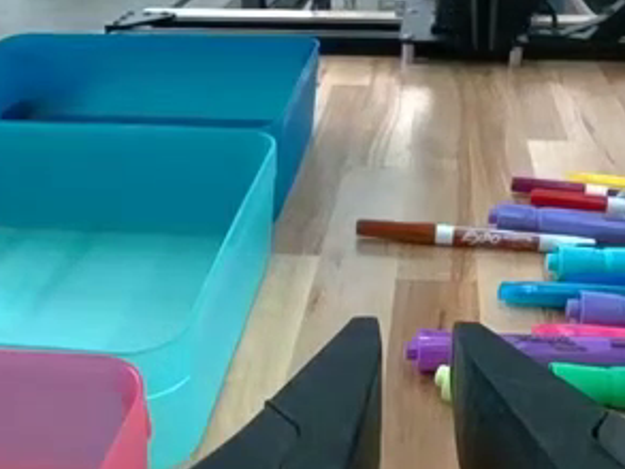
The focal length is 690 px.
### What's the camera-distance offset of the surface at (67,269) beyond the surface at (69,433)?
15.0 cm.

### What's the camera-distance offset of the surface at (410,438) beyond the surface at (15,384)?
4.2 cm.

### What's the camera-distance offset of the surface at (574,107) beyond the surface at (335,425)?
51.1 cm.

